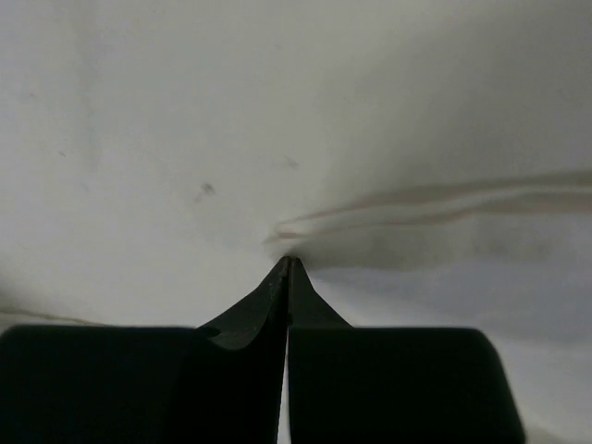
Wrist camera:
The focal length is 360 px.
1. Could you check which is nearer to the camera, pixel (502, 423) or pixel (466, 233)?
pixel (502, 423)
2. I need to know which of the white-cream t-shirt located at (186, 139) and pixel (272, 33) is farther from the camera.
the white-cream t-shirt located at (186, 139)
3. Camera-wise, pixel (493, 81) or pixel (95, 277), which is closer?
pixel (493, 81)
4. At what distance from the camera does pixel (107, 315) appear (mm)? No need to be exact.
235 mm
5. What depth does the camera see pixel (201, 309) at (mm)? No need to be exact.
196 mm
6. If I drew a straight line from the white-cream t-shirt located at (186, 139) to pixel (201, 309), how long would it be (mm)? No need to be exact.
102 mm
7. How far would I have to move to get from pixel (107, 315) to pixel (272, 33) in a straight line (mm)? No need to be exact.
213 mm
